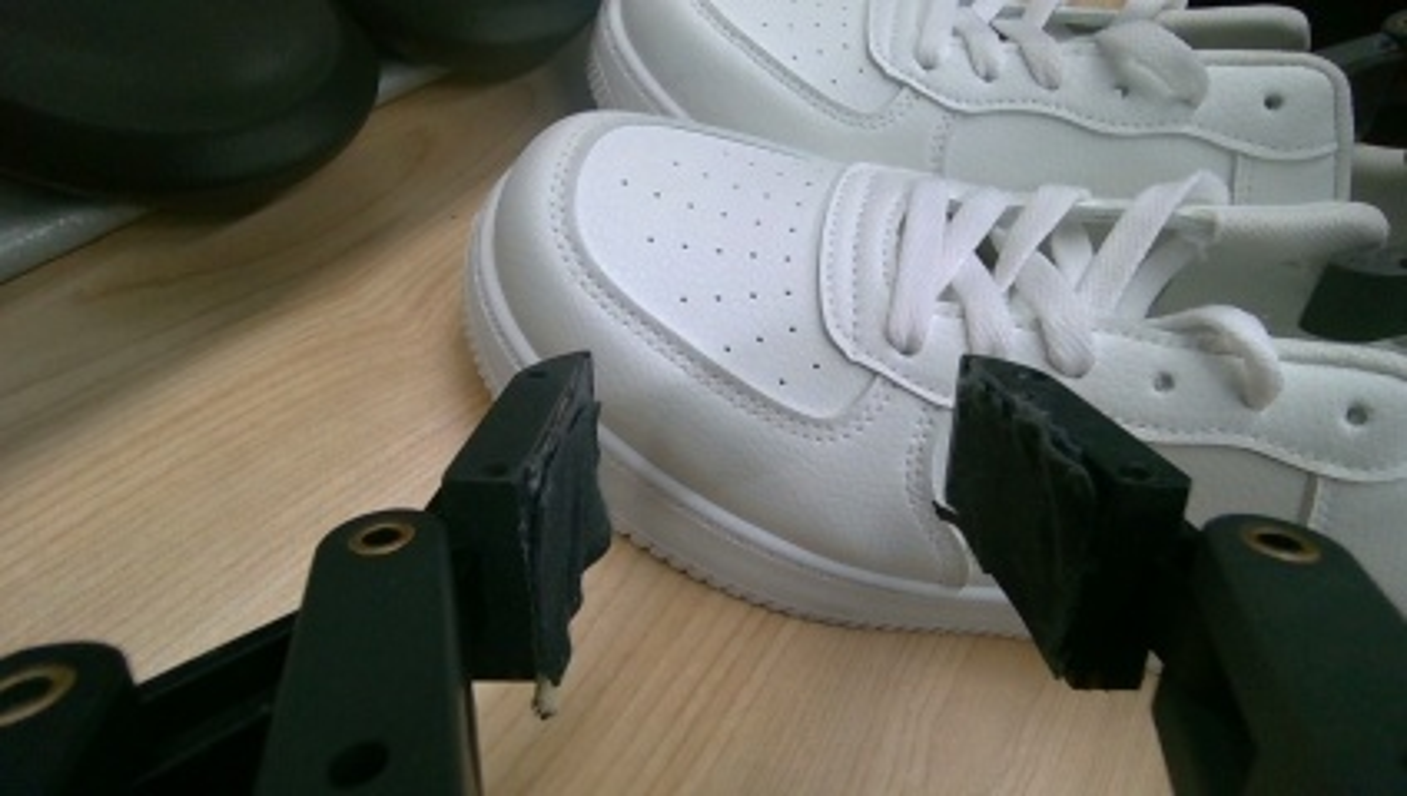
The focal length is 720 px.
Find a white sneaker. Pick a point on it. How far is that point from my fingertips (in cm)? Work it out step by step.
Where the fingertips would meet: at (768, 411), depth ~ 11.2 cm
White sneaker: at (764, 276), depth ~ 14.7 cm
Ahead = object depth - fingertip depth = 14.7 - 11.2 = 3.5 cm
Right of the fingertips ~ 0.3 cm
Down from the fingertips ~ -2.7 cm
Straight-line distance = sqrt(ahead**2 + right**2 + down**2) = sqrt(3.5**2 + 0.3**2 + (-2.7)**2) = 4.4 cm
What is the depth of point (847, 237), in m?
0.150
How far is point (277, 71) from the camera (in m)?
0.163
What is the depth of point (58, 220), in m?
0.159
